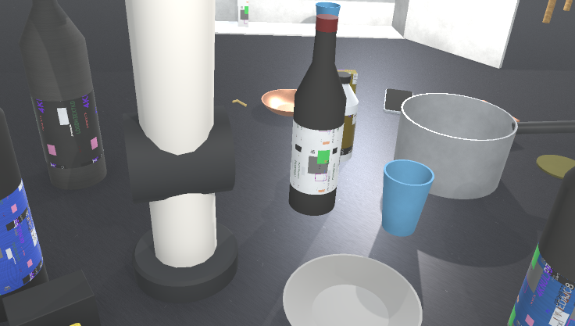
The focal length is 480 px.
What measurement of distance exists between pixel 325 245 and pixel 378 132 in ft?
1.32

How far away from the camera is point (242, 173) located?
33.71 inches

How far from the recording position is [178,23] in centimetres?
40.8

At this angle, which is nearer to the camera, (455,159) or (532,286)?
(532,286)

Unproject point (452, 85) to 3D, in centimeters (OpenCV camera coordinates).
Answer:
(45.3, -21.2, 129.5)

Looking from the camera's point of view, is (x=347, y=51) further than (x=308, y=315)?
Yes

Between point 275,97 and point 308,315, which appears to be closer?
point 308,315

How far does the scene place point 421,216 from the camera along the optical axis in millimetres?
767

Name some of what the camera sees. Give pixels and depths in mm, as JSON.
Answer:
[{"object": "pot", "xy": [470, 158], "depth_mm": 770}, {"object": "cup", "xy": [404, 196], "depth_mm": 674}, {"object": "bottle", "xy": [318, 127], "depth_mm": 677}]

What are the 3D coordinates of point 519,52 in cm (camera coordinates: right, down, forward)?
(79.4, -37.6, 160.6)

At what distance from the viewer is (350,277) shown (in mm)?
628

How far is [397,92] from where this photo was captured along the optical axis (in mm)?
1208

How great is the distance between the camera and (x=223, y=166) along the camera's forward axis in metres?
0.53

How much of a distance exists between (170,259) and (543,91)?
3.752ft

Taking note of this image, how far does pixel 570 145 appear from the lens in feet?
3.32

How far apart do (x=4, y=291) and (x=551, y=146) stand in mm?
1003

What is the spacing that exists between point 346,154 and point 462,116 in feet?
0.81

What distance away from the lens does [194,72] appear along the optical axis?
44.8 centimetres
